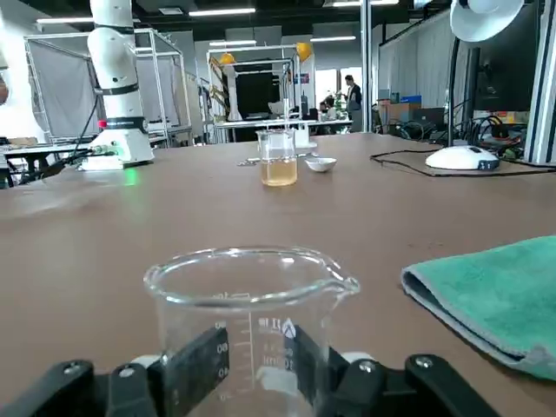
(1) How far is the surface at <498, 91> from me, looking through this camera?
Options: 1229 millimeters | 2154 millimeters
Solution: 1229 millimeters
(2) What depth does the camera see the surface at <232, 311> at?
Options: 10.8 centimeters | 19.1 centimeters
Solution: 10.8 centimeters
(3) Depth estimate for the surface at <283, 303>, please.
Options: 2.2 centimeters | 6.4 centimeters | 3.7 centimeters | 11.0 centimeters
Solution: 11.0 centimeters
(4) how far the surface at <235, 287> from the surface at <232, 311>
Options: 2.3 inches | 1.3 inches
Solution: 2.3 inches
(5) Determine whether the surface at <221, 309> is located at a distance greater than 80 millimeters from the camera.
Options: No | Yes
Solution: Yes
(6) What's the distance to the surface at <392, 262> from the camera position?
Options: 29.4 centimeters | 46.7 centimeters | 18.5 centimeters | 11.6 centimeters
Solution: 29.4 centimeters
